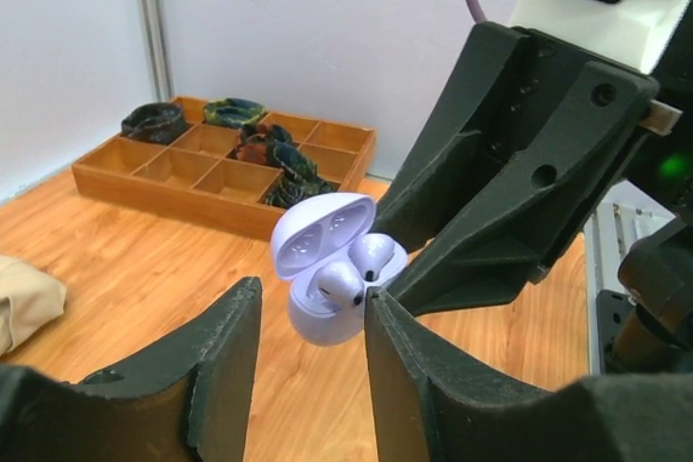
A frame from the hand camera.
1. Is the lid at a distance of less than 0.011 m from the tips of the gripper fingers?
no
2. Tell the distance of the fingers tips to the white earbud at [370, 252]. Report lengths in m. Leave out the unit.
0.028
